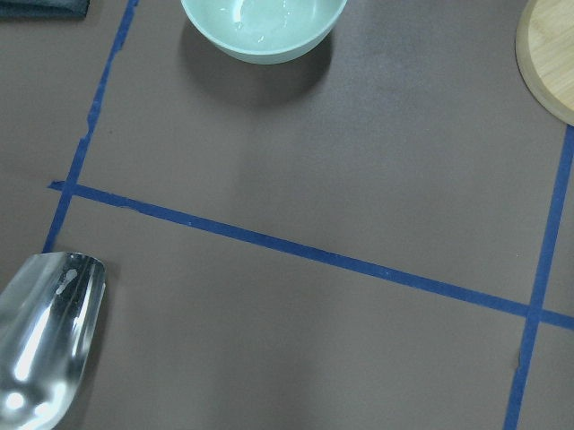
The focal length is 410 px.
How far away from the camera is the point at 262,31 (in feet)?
1.204

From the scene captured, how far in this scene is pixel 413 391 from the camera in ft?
1.073

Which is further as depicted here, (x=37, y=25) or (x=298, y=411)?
(x=37, y=25)

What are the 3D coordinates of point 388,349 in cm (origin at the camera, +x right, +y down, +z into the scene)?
(8.1, 10.9, 33.2)

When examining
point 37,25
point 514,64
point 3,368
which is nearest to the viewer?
point 3,368

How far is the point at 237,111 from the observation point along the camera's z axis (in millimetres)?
362

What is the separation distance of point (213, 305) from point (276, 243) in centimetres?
7.4

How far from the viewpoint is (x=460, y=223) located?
0.340 metres

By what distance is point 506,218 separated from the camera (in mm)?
339

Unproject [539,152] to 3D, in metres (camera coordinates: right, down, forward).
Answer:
(0.209, -0.051, 0.344)

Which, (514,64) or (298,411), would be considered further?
(514,64)

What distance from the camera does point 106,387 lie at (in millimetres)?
342

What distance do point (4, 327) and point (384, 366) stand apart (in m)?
0.303

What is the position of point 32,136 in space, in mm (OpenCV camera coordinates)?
(-229, -69, 370)

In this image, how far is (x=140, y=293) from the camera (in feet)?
1.144

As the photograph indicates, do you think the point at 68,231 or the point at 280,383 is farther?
the point at 68,231

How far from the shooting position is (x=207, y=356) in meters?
0.339

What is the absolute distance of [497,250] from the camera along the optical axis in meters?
0.336

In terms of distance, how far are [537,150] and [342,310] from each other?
21.0 centimetres

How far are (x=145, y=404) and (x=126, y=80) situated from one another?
27.9 cm

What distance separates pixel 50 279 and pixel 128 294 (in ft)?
0.202

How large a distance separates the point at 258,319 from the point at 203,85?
8.21 inches

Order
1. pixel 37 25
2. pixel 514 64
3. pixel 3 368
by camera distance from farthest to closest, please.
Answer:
pixel 37 25, pixel 514 64, pixel 3 368
